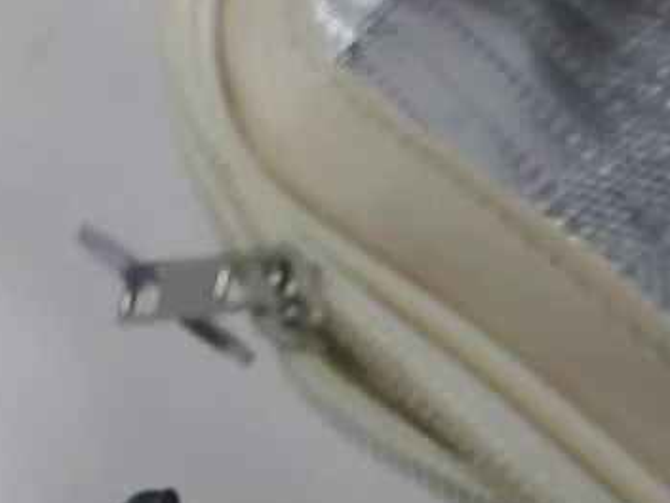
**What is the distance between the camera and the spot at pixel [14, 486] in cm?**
27.0

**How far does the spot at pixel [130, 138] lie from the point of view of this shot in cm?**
29.9

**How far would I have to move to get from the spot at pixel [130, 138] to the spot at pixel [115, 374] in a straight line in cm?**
7.7

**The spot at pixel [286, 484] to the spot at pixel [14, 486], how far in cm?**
8.6

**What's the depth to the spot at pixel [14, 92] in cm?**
32.2

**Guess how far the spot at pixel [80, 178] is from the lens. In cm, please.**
30.1

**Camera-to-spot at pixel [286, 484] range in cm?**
24.4

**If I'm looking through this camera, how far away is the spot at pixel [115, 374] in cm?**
27.2

